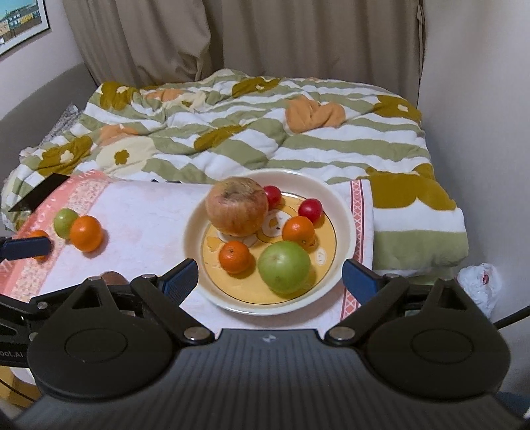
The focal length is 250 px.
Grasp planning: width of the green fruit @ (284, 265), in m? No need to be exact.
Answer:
roughly 0.05 meters
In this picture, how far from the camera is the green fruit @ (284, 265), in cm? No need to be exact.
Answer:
It's about 22 centimeters away.
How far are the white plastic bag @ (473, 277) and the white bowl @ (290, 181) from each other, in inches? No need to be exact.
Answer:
Just about 22 inches.
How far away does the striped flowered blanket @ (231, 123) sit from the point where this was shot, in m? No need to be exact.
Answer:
Roughly 0.87 meters from the viewpoint.
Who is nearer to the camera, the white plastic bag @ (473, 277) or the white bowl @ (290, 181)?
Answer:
Closer: the white bowl
